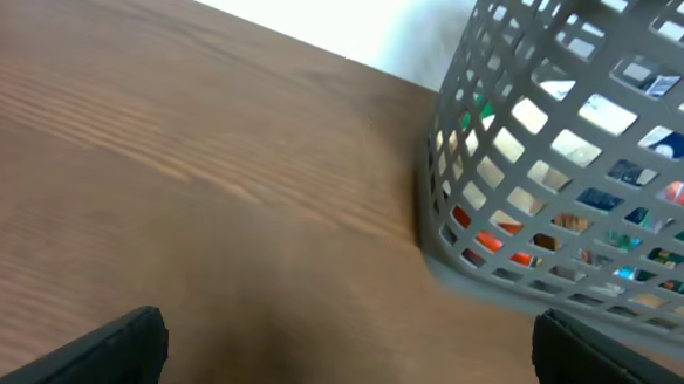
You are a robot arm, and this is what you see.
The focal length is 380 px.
Q1. If I'm looking through this camera, how far away is the surface at (159, 32)? [meters] Use a full sentence.
A1. The depth of the surface at (159, 32) is 0.472 m.

Q2. Please determine how far apart the surface at (278, 20) and the surface at (168, 245) are. [meters] Use a full sentence.
A2. The vector from the surface at (278, 20) to the surface at (168, 245) has a length of 0.423 m.

Q3. Give me the range from the camera to the surface at (387, 205). [meters] Use a full sentence.
A3. The range from the camera to the surface at (387, 205) is 0.377 m.

Q4. For the surface at (33, 125) and the surface at (340, 48), whose distance to the camera is larger? Use a full sentence.
A4. Checking the surface at (33, 125) against the surface at (340, 48), the farther from the camera turns out to be the surface at (340, 48).

Q5. Checking: how far is the surface at (168, 245) from my camera right now? [meters] Use a full sentence.
A5. Looking through the camera, the surface at (168, 245) is about 0.270 m away.

